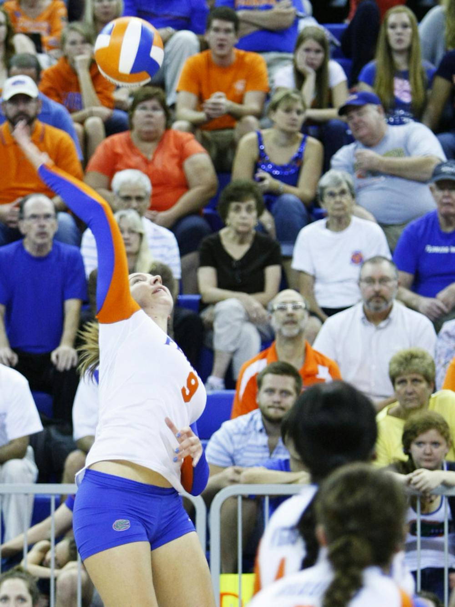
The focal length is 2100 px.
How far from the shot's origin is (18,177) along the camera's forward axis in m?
16.5

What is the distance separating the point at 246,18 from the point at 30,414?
9.27 metres

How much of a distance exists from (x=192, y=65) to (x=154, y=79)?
1659 millimetres

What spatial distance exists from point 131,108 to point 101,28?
3496 mm

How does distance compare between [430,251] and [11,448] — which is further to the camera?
[430,251]

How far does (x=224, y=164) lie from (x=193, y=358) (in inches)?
179

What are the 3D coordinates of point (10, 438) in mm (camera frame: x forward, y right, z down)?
(12219, -1261, 783)

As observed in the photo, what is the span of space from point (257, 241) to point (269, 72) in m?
5.27

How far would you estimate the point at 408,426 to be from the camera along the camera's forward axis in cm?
1080

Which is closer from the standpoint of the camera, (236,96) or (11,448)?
(11,448)

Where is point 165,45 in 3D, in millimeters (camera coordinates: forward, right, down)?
(20500, -606, -2521)

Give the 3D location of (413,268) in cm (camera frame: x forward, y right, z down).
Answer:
(1541, 137, -26)

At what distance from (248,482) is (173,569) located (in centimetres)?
365

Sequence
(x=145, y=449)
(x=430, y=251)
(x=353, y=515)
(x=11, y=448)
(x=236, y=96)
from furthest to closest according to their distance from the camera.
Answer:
(x=236, y=96) → (x=430, y=251) → (x=11, y=448) → (x=145, y=449) → (x=353, y=515)

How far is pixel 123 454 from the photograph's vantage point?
24.2 feet

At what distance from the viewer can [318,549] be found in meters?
4.77

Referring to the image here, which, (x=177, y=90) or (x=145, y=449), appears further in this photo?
(x=177, y=90)

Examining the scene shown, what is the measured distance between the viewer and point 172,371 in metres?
7.64

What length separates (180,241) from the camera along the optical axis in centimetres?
1623

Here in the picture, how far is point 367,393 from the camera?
1352 centimetres

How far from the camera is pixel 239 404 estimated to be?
12.9 metres

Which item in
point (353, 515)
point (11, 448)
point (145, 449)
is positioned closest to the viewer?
point (353, 515)

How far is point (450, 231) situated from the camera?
15.3m
